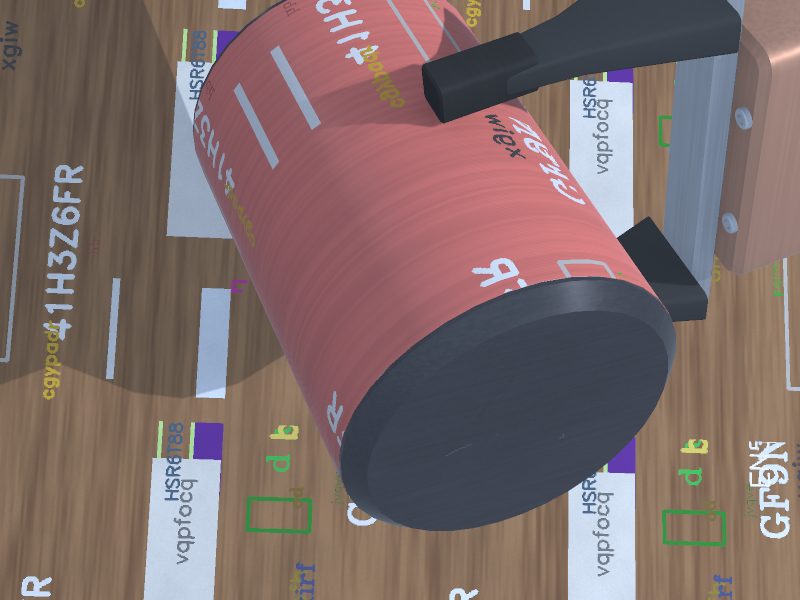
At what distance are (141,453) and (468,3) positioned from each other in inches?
10.86

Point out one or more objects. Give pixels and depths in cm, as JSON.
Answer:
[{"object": "can", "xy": [425, 267], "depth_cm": 26.0}]

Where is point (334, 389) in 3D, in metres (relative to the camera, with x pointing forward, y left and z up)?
(0.268, 0.013, -0.017)

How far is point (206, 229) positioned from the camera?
2.208 feet

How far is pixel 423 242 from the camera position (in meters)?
0.264

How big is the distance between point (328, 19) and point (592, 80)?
41.2 centimetres

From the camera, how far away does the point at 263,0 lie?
2.290 feet

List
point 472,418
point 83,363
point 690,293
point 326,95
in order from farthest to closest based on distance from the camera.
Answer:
point 83,363
point 690,293
point 326,95
point 472,418

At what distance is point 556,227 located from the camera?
26.7cm

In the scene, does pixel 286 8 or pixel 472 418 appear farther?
pixel 286 8

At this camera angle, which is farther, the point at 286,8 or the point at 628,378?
the point at 286,8

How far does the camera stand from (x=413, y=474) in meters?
0.275

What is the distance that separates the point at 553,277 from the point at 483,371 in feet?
0.071

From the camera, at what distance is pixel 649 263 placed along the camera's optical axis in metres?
0.352

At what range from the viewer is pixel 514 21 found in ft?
2.308

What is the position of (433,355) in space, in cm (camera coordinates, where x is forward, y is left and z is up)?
(25.3, -0.6, -1.0)

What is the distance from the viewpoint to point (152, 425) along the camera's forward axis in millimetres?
653

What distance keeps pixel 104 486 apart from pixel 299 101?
39.1cm
